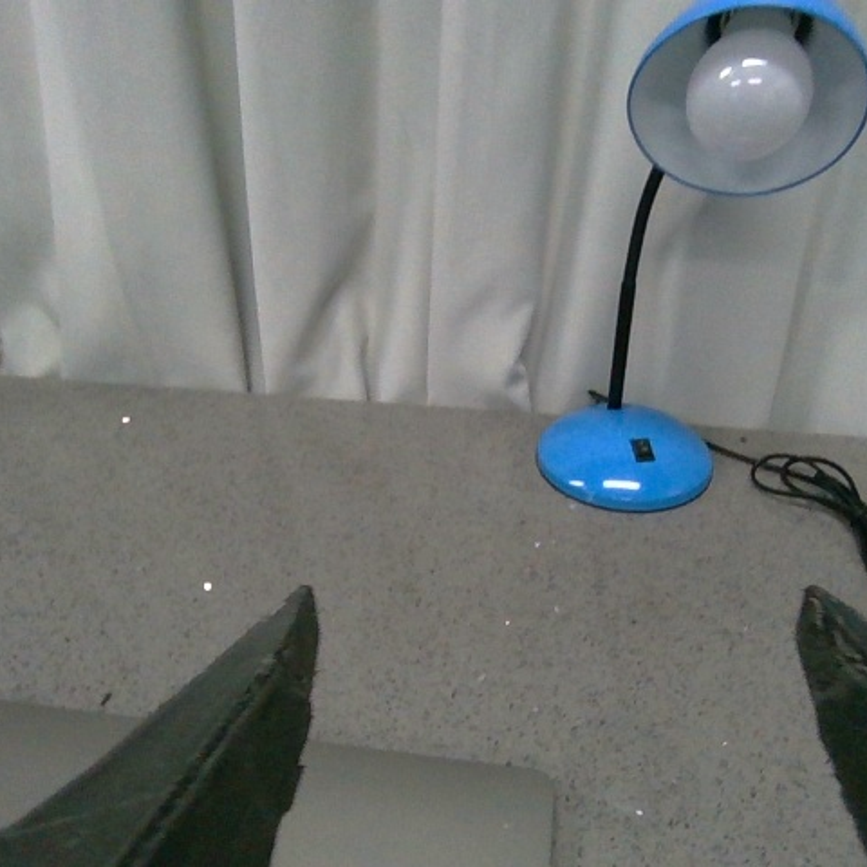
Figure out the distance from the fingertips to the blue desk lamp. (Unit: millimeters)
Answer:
338 millimeters
